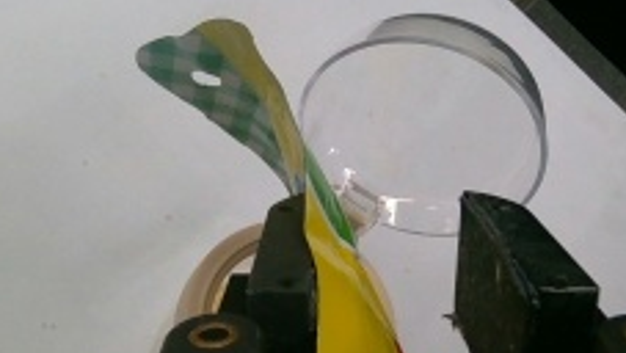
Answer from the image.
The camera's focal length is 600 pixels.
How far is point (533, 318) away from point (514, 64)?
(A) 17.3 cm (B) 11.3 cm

(B) 11.3 cm

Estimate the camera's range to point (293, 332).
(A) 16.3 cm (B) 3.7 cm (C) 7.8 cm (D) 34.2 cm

(C) 7.8 cm

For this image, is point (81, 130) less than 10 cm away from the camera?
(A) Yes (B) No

(B) No

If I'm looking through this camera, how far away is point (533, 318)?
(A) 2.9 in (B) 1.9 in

(A) 2.9 in

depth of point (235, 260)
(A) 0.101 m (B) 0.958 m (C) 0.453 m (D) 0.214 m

(D) 0.214 m

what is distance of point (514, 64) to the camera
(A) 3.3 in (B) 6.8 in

(B) 6.8 in

